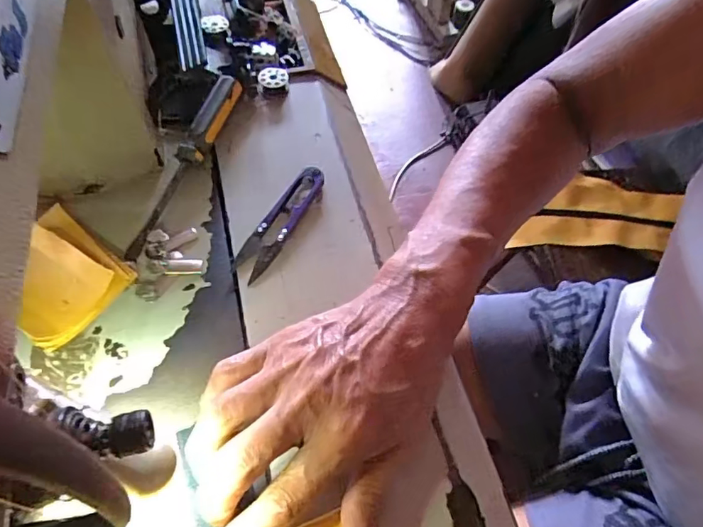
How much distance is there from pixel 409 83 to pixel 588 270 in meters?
1.184

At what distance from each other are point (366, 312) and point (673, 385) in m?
0.227

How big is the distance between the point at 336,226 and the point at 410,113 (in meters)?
1.368

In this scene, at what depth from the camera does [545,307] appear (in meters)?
0.496

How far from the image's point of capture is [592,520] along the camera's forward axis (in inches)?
15.75

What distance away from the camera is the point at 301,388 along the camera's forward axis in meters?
0.232

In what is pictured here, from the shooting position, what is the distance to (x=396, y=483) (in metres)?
0.247

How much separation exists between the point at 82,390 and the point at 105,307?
5.0cm

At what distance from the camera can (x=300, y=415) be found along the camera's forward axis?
22.6cm

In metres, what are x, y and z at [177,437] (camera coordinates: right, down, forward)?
(-0.092, 0.092, 0.268)

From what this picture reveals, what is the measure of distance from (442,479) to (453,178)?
18.1 cm

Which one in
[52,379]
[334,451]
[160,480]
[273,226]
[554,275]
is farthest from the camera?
[554,275]

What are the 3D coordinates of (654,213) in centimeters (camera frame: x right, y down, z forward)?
(45.8, -7.6, 76.3)

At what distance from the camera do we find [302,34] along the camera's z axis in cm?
47.5

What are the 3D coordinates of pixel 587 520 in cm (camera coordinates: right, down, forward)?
(18.7, 20.4, 40.1)

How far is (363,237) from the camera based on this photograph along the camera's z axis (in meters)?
0.353

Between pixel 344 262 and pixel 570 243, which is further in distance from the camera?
pixel 570 243

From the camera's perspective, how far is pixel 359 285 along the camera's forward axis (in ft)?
1.063

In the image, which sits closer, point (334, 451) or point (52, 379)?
point (334, 451)

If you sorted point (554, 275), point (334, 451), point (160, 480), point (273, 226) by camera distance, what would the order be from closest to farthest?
point (160, 480)
point (334, 451)
point (273, 226)
point (554, 275)

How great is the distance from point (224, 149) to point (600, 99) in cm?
27.2

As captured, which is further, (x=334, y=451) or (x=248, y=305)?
(x=248, y=305)

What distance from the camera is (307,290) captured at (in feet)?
1.055
